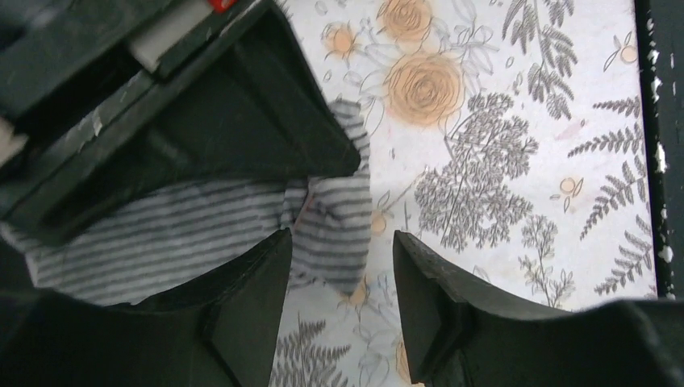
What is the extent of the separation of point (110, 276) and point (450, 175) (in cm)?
19.9

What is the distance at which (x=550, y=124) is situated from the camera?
18.0 centimetres

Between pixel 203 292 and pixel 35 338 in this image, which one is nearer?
pixel 35 338

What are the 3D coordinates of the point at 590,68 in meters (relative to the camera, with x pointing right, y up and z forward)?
(0.128, 0.067, 0.178)

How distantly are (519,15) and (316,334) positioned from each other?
0.21 m

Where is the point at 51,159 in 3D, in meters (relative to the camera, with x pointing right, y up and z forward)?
(-0.067, 0.009, 0.079)

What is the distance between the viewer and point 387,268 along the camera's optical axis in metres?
0.19

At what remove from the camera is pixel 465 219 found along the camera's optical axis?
186mm

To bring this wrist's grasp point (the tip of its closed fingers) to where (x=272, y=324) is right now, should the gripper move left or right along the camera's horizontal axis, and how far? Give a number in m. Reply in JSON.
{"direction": "left", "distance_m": 0.023}

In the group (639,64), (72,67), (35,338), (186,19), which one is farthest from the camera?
(639,64)

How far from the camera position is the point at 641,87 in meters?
0.17

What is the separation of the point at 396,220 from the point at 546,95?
102 millimetres

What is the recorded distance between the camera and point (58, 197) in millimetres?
79

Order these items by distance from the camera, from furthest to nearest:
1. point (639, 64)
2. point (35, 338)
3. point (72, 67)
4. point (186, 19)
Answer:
point (639, 64), point (186, 19), point (72, 67), point (35, 338)

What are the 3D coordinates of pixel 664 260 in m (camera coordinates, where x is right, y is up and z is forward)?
(0.161, -0.032, 0.173)

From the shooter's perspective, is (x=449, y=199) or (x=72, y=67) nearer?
(x=72, y=67)

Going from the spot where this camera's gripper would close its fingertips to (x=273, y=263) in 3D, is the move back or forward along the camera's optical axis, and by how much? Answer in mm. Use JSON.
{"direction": "back", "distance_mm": 30}

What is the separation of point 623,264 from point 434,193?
0.10m

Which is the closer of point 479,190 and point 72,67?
point 72,67

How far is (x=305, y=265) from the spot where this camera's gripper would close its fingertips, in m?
0.04

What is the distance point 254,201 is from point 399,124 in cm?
8.9

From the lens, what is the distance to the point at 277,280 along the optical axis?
0.422 feet

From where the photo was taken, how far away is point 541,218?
0.18 metres

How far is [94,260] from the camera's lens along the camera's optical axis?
0.20 metres

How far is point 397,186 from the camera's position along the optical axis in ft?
0.62

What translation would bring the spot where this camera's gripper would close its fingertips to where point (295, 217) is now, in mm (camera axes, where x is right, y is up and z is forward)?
(-23, 8, 34)

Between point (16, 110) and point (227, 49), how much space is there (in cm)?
5.9
